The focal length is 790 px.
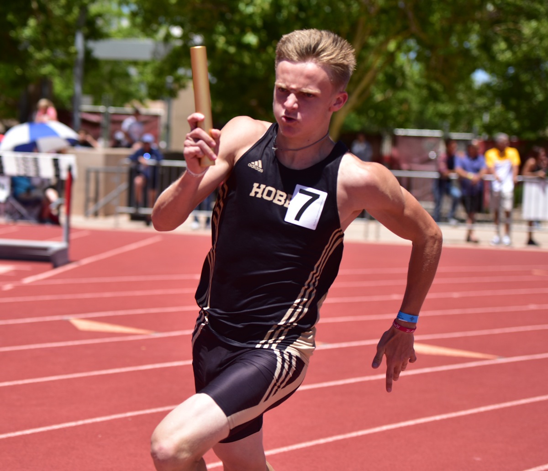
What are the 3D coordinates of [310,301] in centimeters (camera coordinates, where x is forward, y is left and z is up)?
(311, -15, -26)

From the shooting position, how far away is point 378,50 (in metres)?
20.5

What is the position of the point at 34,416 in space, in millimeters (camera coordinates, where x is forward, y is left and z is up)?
(5055, 1539, -1166)

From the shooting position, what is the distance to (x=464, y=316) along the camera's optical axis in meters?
9.04

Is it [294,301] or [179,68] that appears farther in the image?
[179,68]

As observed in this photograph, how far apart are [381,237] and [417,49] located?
24.1 ft

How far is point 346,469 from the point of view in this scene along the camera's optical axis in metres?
4.44

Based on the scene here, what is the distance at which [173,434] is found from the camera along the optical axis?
2.58 m

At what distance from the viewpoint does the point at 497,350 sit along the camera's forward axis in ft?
24.6

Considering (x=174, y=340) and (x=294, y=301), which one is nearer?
(x=294, y=301)

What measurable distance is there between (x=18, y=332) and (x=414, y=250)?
5.05 m

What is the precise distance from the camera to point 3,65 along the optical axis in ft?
76.0

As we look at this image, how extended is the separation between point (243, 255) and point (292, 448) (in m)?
2.11

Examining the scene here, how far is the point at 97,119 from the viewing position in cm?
2414

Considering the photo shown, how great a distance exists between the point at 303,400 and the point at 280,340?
275 centimetres

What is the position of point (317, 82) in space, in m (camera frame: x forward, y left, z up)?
(2.92, -0.16, 0.57)

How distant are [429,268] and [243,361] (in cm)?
89

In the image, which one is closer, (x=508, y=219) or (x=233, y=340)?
(x=233, y=340)

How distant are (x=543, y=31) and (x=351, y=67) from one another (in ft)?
66.9

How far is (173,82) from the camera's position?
2192 centimetres

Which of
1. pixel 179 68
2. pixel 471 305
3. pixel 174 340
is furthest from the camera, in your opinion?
pixel 179 68

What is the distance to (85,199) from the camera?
17.3 meters

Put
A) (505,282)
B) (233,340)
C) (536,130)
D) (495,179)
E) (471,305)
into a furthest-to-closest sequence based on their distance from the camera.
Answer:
(536,130) > (495,179) > (505,282) > (471,305) > (233,340)
